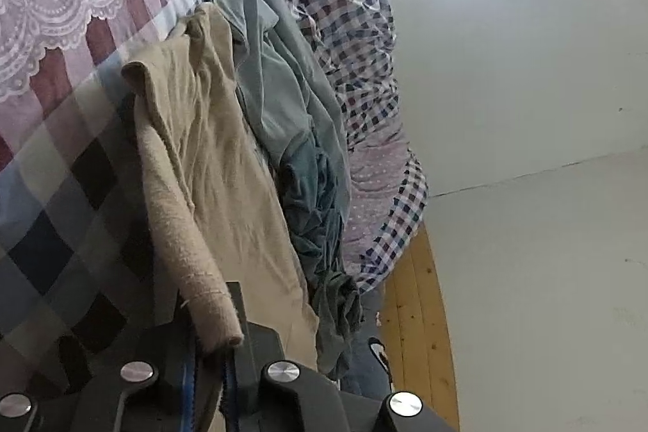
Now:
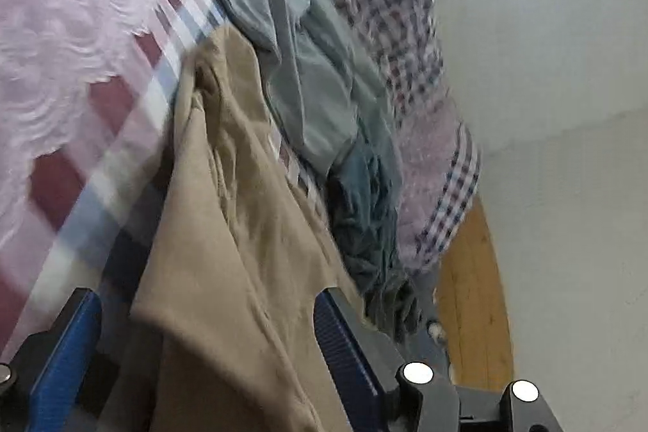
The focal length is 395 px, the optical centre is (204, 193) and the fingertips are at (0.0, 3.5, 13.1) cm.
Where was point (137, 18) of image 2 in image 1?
out of view
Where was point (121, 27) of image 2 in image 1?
out of view
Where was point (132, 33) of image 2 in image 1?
out of view
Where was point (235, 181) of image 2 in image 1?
[208, 97]
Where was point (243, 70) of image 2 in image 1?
[220, 38]
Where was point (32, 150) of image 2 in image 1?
[46, 42]
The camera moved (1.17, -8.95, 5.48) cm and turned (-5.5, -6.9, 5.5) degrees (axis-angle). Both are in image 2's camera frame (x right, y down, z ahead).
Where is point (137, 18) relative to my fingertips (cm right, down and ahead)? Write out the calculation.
In image 1: out of view, so can't triangulate
Depth ~ 18.3 cm
Right of the camera ~ -3.4 cm
Down from the camera ~ -8.8 cm
Offset = (right, down, depth) - fingertips = (-3.4, -8.8, 18.3) - (0.0, 3.5, 13.1) = (-3.4, -12.3, 5.2) cm
If I closed now, would that point be between the fingertips? no
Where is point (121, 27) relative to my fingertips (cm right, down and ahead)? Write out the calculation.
In image 1: out of view, so can't triangulate
Depth ~ 16.9 cm
Right of the camera ~ -3.8 cm
Down from the camera ~ -7.7 cm
Offset = (right, down, depth) - fingertips = (-3.8, -7.7, 16.9) - (0.0, 3.5, 13.1) = (-3.8, -11.2, 3.8) cm
If I closed now, would that point be between the fingertips? no
